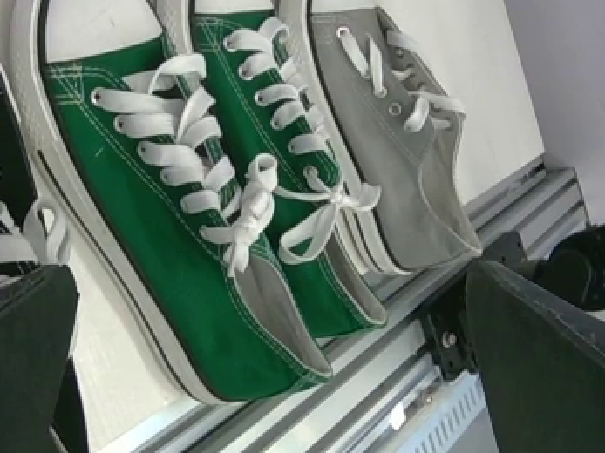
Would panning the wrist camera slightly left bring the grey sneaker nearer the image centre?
no
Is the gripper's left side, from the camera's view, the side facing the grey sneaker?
no
